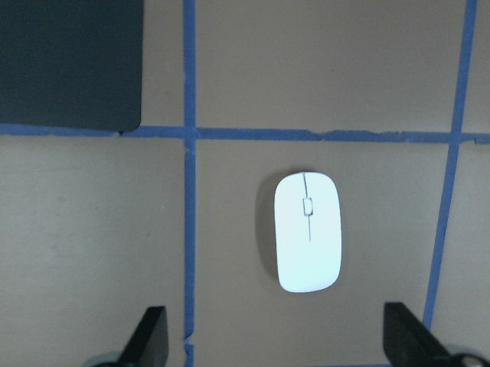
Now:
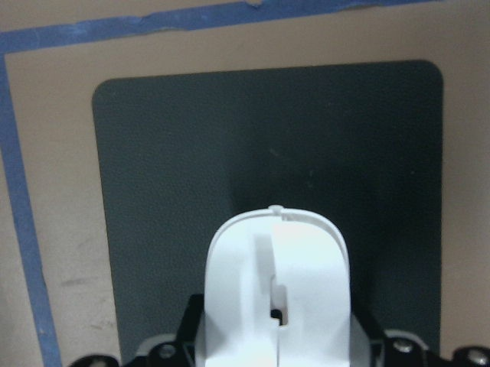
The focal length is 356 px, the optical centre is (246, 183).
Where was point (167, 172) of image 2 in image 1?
out of view
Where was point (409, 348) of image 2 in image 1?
on the gripper
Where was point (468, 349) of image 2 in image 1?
on the gripper
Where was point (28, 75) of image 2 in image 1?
out of view
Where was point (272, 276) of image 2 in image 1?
out of view
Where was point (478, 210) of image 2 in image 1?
out of view
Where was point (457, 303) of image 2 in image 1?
[154, 23]
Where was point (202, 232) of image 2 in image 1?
out of view
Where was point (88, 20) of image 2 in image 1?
out of view
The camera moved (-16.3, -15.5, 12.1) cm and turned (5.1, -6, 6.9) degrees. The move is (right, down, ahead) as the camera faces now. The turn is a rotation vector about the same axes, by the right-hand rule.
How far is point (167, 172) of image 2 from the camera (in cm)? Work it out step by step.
Same point in image 1: out of view, so can't triangulate
Estimated depth ≈ 17.3 cm
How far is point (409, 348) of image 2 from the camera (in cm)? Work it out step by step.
Same point in image 1: it moves with the camera, so can't triangulate
Estimated depth ≈ 10.7 cm
